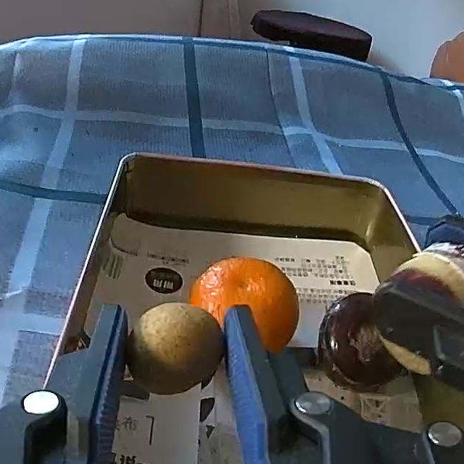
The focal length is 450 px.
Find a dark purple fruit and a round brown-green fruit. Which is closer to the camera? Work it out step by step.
Dark purple fruit: pixel (353, 355), depth ≈ 16.0 cm
Round brown-green fruit: pixel (176, 339), depth ≈ 10.8 cm
Depths: 10.8 < 16.0
Closer to the camera: round brown-green fruit
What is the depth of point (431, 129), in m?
0.40
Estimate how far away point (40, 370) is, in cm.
17.2
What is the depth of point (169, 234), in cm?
25.4
